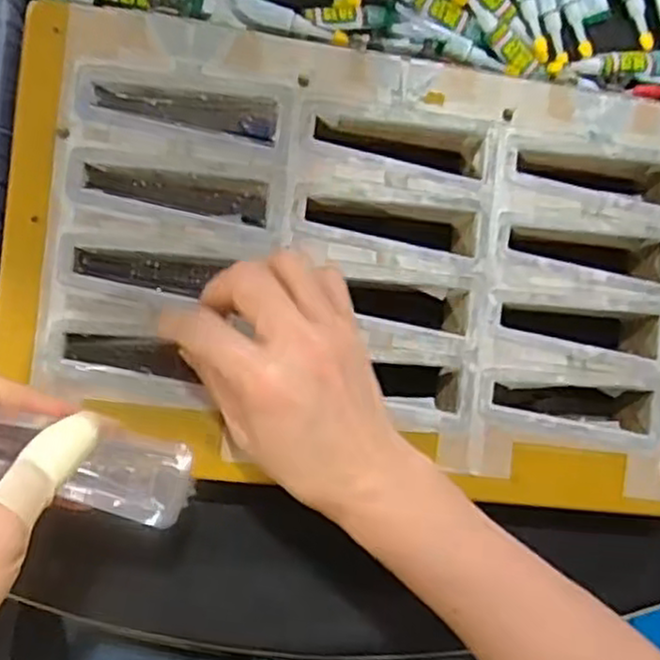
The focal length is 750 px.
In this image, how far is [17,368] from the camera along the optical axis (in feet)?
1.143

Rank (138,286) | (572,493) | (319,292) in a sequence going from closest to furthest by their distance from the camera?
(319,292) < (138,286) < (572,493)

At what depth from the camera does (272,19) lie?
41.3 cm

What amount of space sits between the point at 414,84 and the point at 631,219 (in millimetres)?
143

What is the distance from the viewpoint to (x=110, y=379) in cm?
35.9

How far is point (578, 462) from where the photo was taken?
41.9 centimetres

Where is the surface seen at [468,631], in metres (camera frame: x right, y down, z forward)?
(0.061, 0.134, 0.329)

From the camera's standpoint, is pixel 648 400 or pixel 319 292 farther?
pixel 648 400

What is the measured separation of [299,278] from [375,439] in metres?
0.078

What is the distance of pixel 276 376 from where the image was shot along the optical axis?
30.7 cm

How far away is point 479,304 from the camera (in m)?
0.410

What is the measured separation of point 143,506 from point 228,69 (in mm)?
222

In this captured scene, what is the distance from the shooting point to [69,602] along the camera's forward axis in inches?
15.14

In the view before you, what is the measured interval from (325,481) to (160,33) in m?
0.238

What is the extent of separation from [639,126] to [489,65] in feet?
0.295

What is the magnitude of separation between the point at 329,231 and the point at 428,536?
0.161 m

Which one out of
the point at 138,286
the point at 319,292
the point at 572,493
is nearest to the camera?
the point at 319,292

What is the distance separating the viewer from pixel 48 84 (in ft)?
1.197

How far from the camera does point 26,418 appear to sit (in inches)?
10.88

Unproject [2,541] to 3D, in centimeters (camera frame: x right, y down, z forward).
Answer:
(-11.6, 7.5, 24.9)

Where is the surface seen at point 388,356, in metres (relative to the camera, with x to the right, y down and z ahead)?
(0.030, 0.014, 0.396)

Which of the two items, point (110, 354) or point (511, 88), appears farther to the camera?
point (511, 88)
